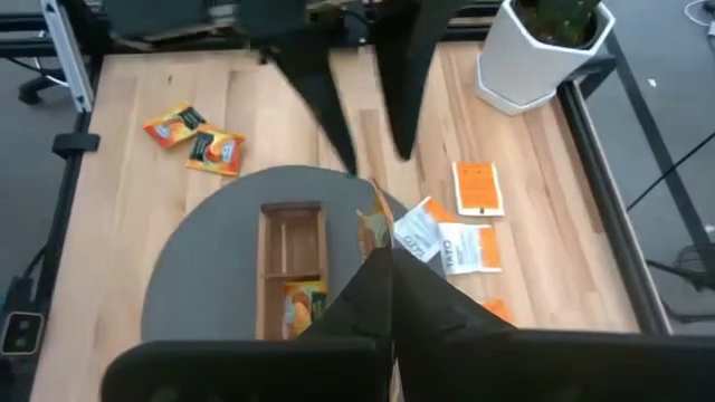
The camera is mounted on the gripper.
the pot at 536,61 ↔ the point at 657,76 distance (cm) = 180
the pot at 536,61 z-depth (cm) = 46
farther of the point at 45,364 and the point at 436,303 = point at 45,364
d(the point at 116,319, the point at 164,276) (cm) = 7
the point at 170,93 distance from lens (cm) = 55
